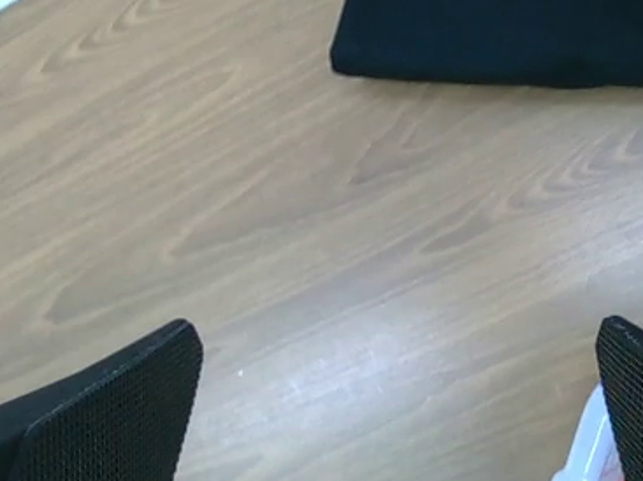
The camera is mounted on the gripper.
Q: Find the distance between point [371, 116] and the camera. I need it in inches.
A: The camera sees point [371, 116] at a depth of 16.9 inches.
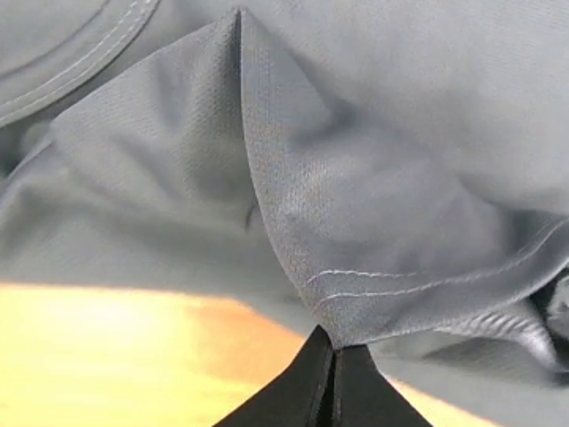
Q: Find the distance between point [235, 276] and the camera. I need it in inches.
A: The camera sees point [235, 276] at a depth of 8.5 inches.
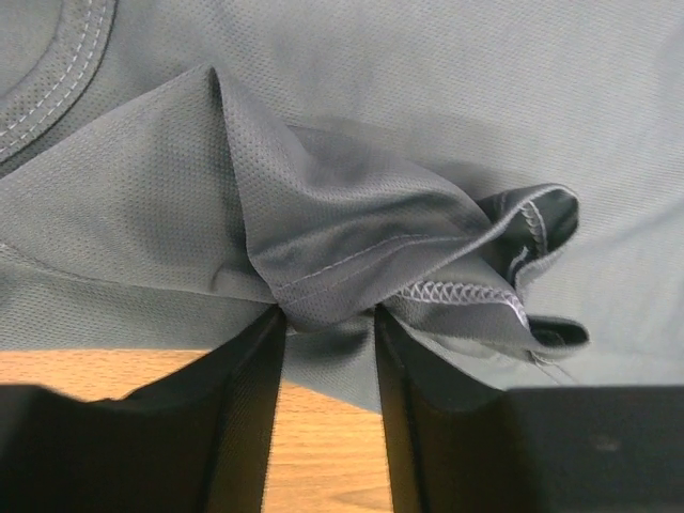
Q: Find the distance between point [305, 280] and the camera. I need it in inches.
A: The camera sees point [305, 280] at a depth of 5.4 inches.
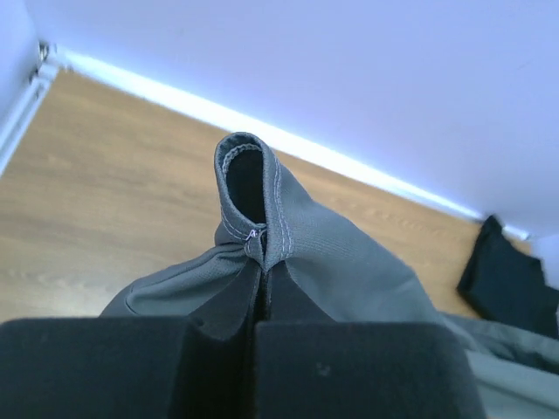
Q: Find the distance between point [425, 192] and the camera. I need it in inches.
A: The camera sees point [425, 192] at a depth of 30.6 inches.
